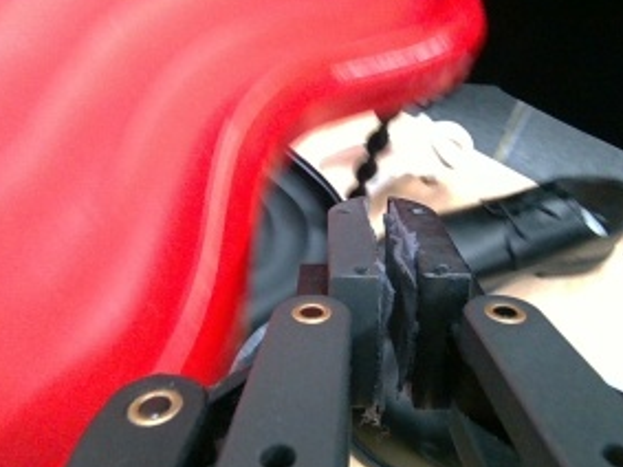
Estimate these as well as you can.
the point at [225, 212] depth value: 122 millimetres
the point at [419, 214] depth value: 104 millimetres
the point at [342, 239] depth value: 92 millimetres
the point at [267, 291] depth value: 332 millimetres
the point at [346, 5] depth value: 175 millimetres
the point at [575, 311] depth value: 483 millimetres
